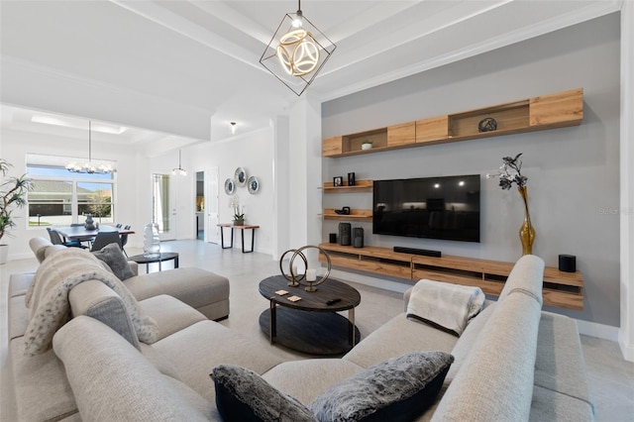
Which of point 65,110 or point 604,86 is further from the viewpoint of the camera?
point 65,110

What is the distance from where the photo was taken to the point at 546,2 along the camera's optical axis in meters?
2.59

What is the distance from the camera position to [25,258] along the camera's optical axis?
632 cm

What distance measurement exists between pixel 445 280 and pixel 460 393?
2906mm

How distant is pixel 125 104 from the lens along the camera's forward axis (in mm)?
4309

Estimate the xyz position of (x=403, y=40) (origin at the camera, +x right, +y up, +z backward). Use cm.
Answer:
(99, 194, -319)

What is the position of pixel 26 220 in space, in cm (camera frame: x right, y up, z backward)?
(-672, -22, -647)

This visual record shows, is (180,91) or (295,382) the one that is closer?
(295,382)

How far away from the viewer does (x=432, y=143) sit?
359cm

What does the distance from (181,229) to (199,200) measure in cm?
123

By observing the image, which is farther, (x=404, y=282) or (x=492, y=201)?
(x=404, y=282)

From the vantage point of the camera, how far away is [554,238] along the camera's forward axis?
288 centimetres

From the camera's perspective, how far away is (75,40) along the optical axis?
10.4 ft

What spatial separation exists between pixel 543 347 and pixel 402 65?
3545mm

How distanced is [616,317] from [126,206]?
32.5ft

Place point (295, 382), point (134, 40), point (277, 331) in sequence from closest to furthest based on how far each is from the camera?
1. point (295, 382)
2. point (277, 331)
3. point (134, 40)

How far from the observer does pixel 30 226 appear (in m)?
6.55

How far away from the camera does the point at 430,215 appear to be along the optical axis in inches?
140

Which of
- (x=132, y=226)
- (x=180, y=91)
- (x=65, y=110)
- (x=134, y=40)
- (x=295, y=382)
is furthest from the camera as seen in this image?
(x=132, y=226)

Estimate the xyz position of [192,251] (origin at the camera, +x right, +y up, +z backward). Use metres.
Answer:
(-3.17, -1.02, -7.14)

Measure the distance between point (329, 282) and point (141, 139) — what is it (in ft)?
23.2

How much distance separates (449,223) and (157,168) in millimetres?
8769

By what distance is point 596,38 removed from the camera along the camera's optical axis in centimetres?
268
